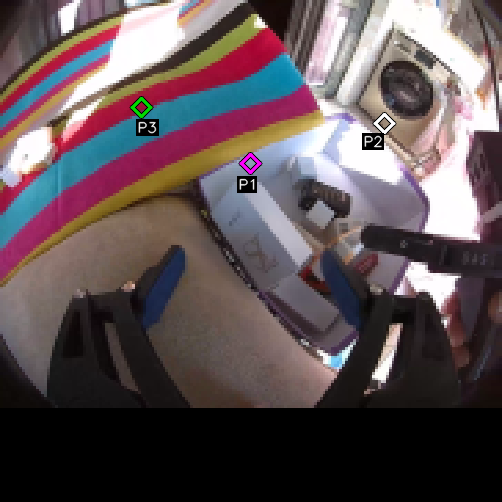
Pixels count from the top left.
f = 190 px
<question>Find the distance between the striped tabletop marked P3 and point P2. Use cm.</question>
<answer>171.8</answer>
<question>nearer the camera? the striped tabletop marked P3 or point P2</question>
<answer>striped tabletop marked P3</answer>
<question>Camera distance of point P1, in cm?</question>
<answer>25.4</answer>
